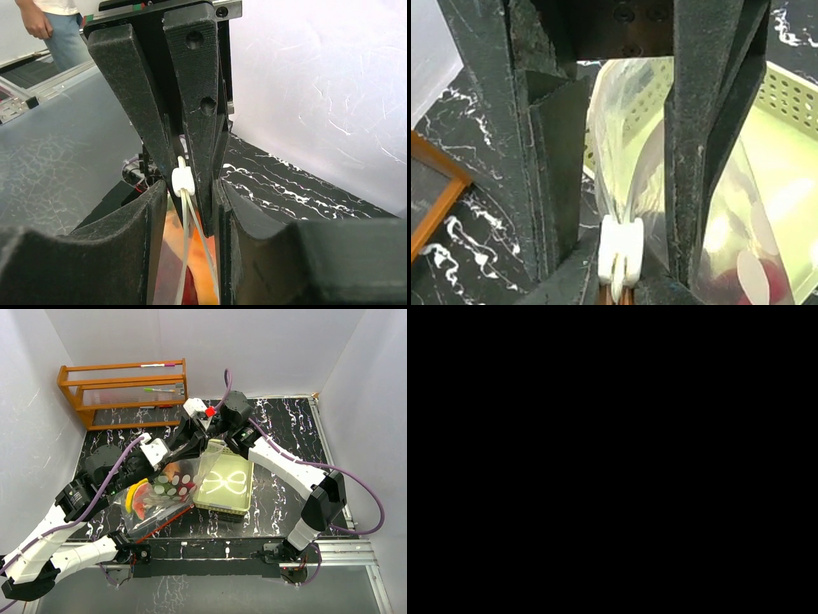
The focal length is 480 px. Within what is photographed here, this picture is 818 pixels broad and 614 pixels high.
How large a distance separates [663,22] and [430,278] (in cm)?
54.3

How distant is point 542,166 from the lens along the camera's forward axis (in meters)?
0.116

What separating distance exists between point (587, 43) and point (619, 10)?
17mm

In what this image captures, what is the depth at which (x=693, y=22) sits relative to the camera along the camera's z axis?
0.095m

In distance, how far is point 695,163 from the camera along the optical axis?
0.343 ft

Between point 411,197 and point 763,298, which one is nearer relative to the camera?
point 763,298

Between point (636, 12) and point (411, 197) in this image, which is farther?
point (411, 197)

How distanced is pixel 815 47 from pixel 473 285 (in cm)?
50.1

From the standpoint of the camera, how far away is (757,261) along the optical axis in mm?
225

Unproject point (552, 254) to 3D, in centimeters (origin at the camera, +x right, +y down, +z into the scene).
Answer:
(-1.6, 2.6, 12.0)

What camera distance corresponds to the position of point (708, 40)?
0.314ft

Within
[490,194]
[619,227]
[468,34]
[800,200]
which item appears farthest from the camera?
[490,194]

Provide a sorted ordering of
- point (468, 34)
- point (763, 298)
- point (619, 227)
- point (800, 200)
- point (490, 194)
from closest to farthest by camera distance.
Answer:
1. point (468, 34)
2. point (619, 227)
3. point (763, 298)
4. point (800, 200)
5. point (490, 194)

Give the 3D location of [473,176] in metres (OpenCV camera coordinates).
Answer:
(-0.189, 0.033, 0.650)

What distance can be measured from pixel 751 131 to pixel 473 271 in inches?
14.52

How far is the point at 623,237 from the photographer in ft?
0.407

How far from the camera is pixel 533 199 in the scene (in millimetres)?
113

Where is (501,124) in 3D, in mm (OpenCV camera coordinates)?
(-25, -6, 108)

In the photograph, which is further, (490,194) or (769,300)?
(490,194)

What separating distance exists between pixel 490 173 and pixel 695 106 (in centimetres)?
57.4

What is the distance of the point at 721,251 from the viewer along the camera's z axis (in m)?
0.204

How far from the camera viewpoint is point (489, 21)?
4.01 inches

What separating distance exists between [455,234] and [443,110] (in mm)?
215
